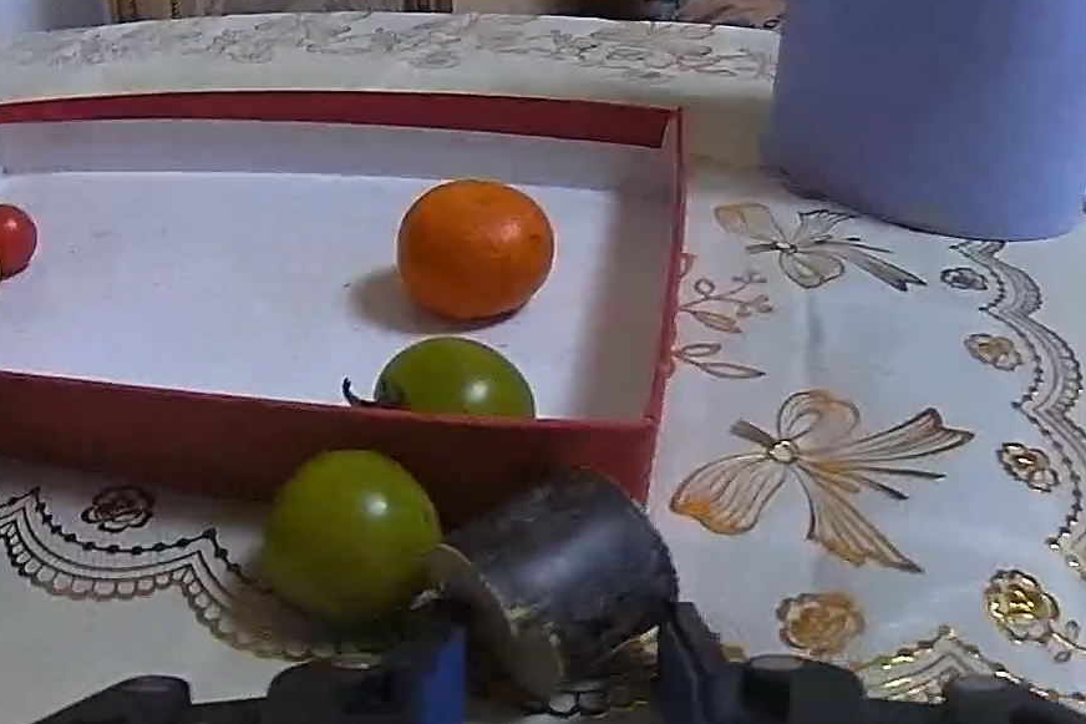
is the mandarin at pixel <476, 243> too wide for a gripper opening of 0.06 m? Answer: No.
Which horizontal direction does the mandarin take toward the tray at pixel <199, 299> in this image, right or left? Answer: Left.
Which direction, right or left, gets the tall blue kettle over to the tray at pixel <199, 299>? Answer: Left.
Image-space vertical direction needed to move the tall blue kettle onto the mandarin: up or down? Answer: Down.
Answer up or down. In the frame, which way is the tall blue kettle from the tray at pixel <199, 299>? Answer: Up.
